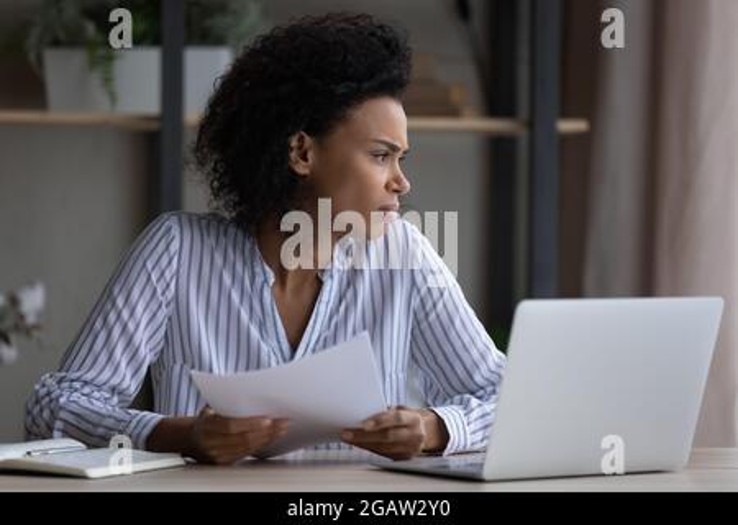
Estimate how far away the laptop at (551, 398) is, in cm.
263.7
